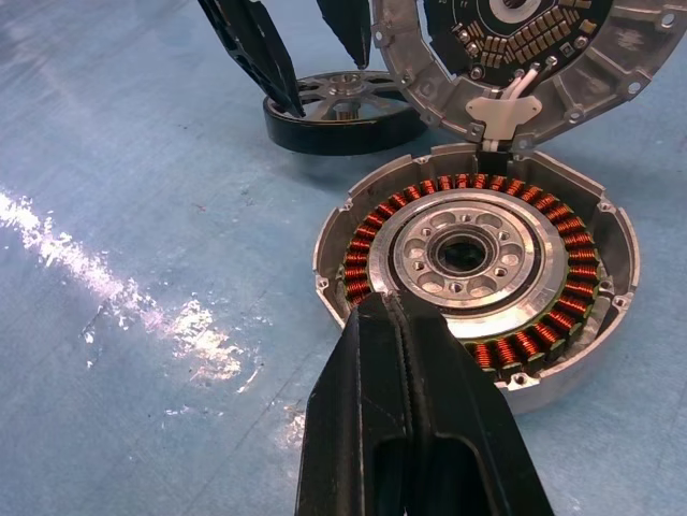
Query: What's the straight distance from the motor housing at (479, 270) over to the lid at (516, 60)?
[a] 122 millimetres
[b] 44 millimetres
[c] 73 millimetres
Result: c
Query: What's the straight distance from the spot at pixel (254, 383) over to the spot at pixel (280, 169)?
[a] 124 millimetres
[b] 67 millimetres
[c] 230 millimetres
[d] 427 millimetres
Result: a
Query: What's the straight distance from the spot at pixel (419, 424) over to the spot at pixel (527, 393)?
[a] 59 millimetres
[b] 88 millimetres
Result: a
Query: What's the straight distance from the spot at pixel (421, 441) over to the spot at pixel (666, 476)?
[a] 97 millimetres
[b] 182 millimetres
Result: a
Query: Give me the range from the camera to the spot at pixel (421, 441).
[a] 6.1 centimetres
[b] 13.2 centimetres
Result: a
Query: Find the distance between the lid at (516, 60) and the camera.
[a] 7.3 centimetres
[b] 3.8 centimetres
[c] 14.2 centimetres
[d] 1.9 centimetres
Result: c
